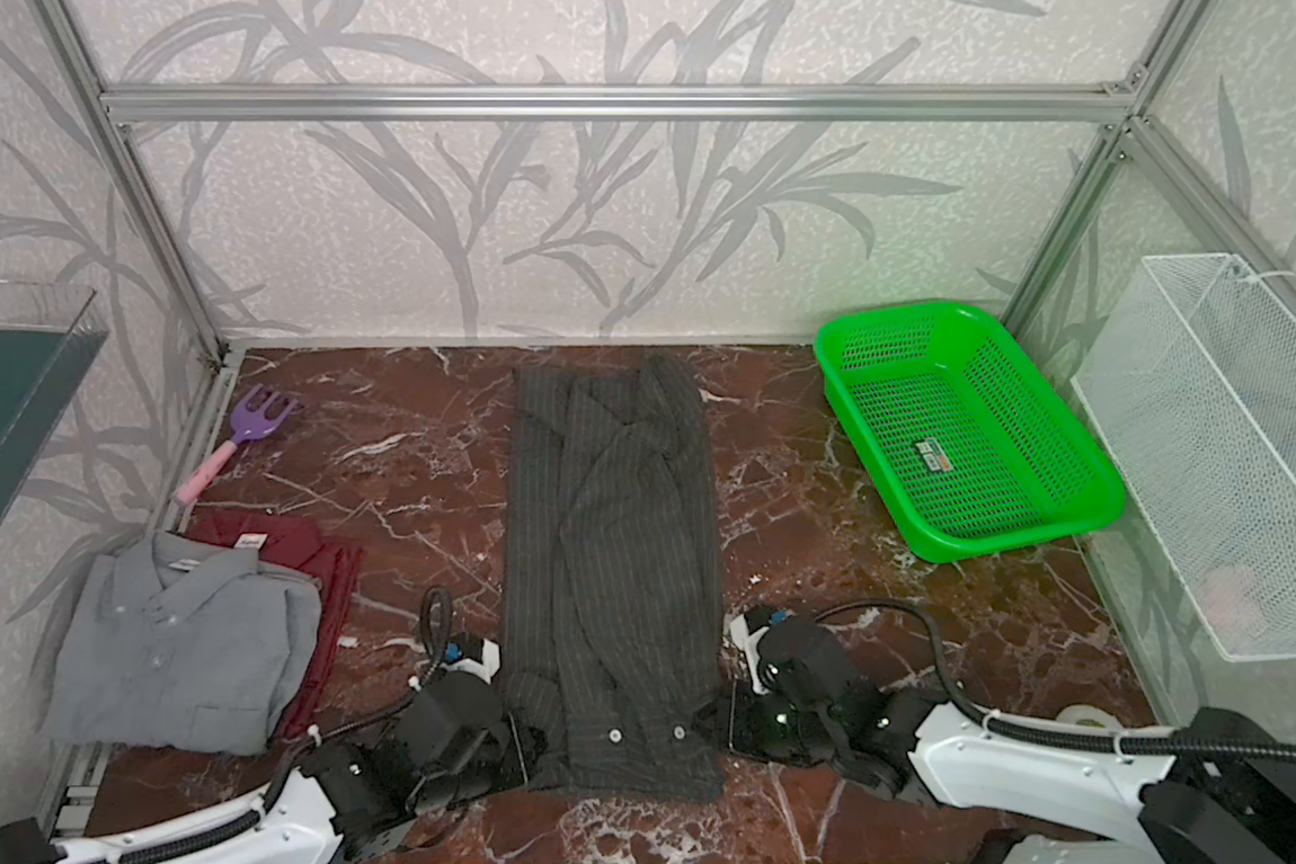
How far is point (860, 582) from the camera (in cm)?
100.0
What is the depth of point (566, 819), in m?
0.83
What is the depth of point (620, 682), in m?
0.89
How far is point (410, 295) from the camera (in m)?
1.23
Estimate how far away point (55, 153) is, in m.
0.93
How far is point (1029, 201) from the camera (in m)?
1.11
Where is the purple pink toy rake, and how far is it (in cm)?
(258, 420), 114.2 cm
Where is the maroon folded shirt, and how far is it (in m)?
(212, 525), 1.025 m
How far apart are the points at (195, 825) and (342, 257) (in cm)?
81.5
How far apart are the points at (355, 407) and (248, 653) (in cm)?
39.3
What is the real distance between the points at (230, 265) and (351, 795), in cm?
81.5
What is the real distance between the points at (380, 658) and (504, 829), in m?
0.23
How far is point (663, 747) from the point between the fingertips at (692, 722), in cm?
4.0
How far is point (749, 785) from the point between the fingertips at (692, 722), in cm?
8.2
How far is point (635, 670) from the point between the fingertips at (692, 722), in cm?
8.3
